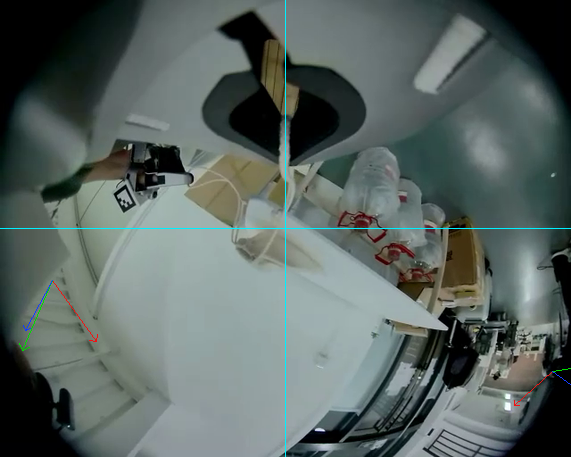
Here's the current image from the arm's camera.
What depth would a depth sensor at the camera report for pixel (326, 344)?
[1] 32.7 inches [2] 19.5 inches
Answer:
1
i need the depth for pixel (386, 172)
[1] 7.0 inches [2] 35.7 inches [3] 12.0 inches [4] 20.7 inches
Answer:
4
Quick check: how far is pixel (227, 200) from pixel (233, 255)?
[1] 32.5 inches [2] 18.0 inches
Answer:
2
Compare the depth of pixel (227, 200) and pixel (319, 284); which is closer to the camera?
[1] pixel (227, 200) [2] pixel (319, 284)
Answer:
2
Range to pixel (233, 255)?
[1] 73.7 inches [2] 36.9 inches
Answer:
2
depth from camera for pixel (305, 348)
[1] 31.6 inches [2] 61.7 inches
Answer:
1
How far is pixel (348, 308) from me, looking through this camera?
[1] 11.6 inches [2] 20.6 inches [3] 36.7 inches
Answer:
3
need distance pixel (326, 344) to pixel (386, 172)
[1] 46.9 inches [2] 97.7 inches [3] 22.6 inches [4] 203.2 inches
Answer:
1
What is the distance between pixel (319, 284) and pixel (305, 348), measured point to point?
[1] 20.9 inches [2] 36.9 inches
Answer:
1
